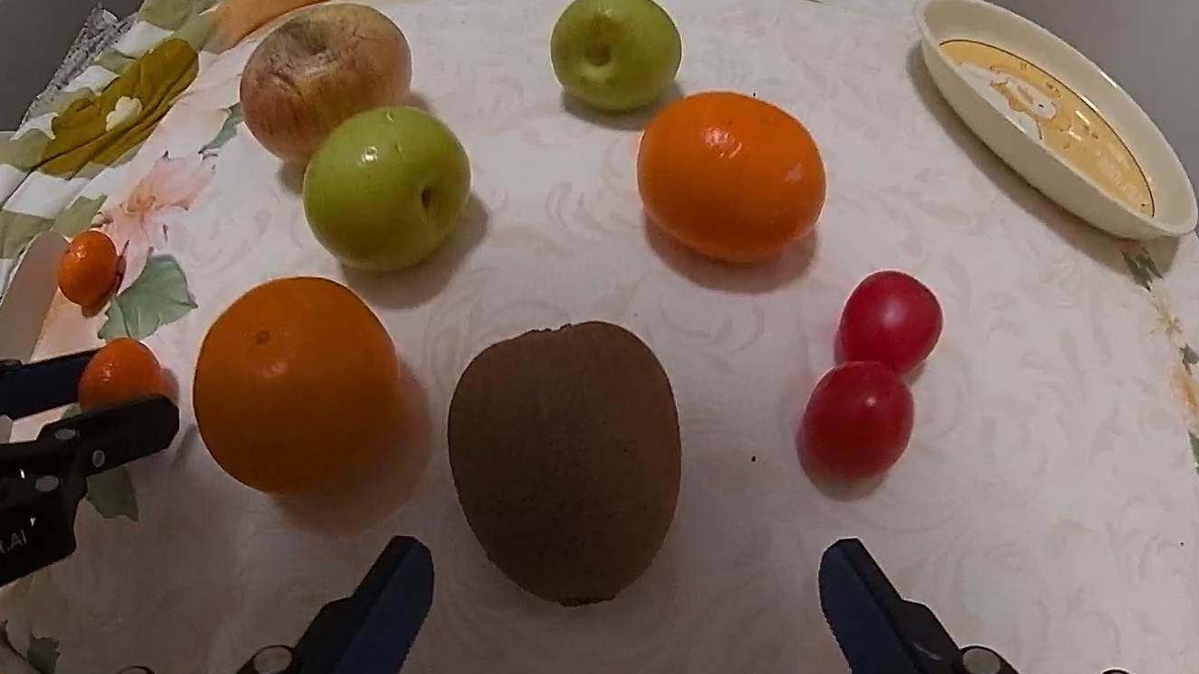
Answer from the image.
(1) Ignore everything else; how wide is the kiwi in mm? Digits only.
Solution: 49
(2) Tell me the distance from the viewpoint to the kiwi. (in mm) Digits only.
Solution: 106
